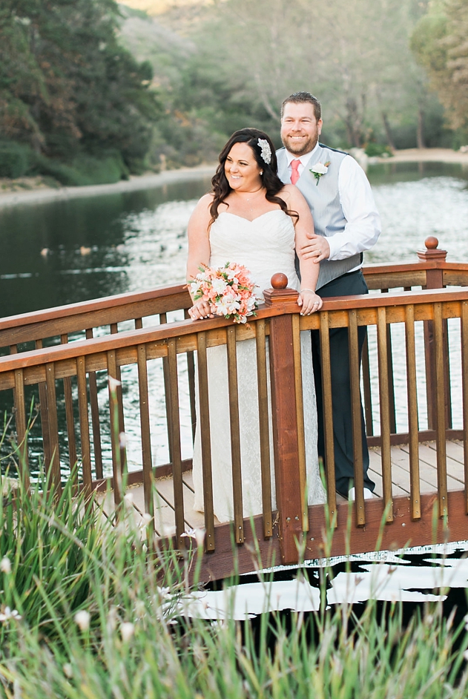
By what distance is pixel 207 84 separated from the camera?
64.7 meters

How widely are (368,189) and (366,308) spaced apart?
0.61 metres

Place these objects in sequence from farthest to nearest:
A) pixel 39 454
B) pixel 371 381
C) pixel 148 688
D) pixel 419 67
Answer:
1. pixel 419 67
2. pixel 371 381
3. pixel 39 454
4. pixel 148 688

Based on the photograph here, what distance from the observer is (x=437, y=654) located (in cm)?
258

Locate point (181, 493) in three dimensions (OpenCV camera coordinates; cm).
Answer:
(-20, 53, 392)

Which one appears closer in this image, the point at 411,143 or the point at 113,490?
the point at 113,490

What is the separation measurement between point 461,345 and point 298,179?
1.02m

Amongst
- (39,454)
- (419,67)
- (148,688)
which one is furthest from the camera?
(419,67)

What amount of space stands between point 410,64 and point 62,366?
6301 cm

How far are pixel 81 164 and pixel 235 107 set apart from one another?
946 inches

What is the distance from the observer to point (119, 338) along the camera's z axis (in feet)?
12.0

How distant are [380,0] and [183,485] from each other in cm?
6444

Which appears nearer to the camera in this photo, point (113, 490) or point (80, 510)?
point (80, 510)

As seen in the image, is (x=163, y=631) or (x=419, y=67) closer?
(x=163, y=631)

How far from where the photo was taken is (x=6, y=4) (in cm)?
3772

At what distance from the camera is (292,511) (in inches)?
160

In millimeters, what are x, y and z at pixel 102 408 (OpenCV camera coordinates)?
(-1049, 471, 8378)

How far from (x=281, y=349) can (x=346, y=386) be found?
588 millimetres

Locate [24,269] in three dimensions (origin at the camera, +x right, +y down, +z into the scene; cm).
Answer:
(-323, -123, 1603)

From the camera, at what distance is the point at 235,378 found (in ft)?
12.8

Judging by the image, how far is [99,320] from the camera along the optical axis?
4625 mm

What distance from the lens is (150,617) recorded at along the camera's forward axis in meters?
2.32

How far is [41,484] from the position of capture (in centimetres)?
378
